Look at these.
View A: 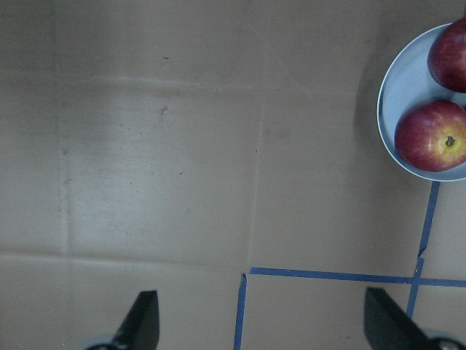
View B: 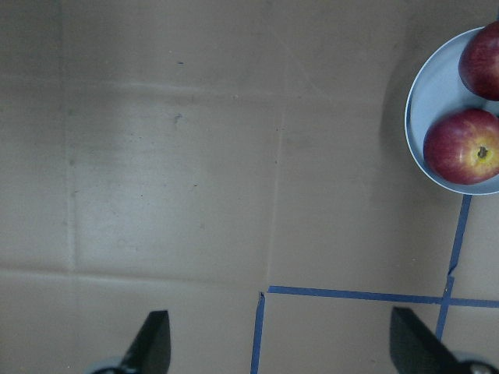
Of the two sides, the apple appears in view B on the right.
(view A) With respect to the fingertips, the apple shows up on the right side of the frame.
